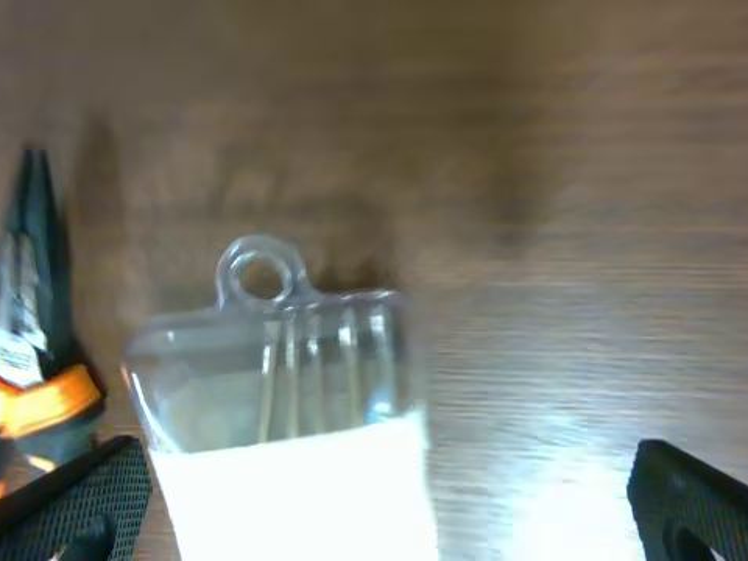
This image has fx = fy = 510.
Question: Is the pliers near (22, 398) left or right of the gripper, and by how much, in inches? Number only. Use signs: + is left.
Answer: 4.0

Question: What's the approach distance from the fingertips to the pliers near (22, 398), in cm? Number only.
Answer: 4.0

